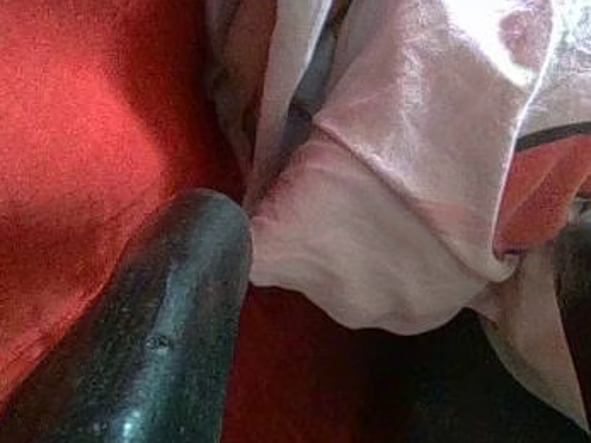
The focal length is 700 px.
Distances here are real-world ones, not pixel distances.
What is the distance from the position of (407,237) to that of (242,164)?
6.1 centimetres

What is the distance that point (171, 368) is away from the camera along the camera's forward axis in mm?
67

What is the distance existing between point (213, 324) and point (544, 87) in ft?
0.536

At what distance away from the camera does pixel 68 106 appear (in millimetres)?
151

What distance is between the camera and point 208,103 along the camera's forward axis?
0.706ft

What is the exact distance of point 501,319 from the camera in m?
0.290

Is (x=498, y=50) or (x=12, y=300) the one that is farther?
(x=498, y=50)

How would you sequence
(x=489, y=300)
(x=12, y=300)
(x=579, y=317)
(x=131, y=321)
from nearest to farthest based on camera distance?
(x=131, y=321), (x=579, y=317), (x=12, y=300), (x=489, y=300)

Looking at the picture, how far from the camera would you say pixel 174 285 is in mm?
74

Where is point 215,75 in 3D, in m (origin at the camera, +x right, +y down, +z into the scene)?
(-0.025, -0.046, 0.217)

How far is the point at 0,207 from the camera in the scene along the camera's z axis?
0.138 metres

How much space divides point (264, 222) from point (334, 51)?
0.058 metres

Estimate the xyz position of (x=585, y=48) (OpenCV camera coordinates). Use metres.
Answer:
(0.092, -0.055, 0.210)

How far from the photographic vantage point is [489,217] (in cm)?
21.7

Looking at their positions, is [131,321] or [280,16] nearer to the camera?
[131,321]

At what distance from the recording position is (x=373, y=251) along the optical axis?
8.56 inches

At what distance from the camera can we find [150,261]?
78 millimetres

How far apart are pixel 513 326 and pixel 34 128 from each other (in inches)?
8.46

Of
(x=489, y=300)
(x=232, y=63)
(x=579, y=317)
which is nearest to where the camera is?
(x=579, y=317)

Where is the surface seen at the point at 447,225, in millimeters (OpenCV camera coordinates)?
(48, 1, 216)

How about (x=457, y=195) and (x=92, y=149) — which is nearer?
(x=92, y=149)

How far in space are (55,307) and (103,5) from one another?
0.238 feet
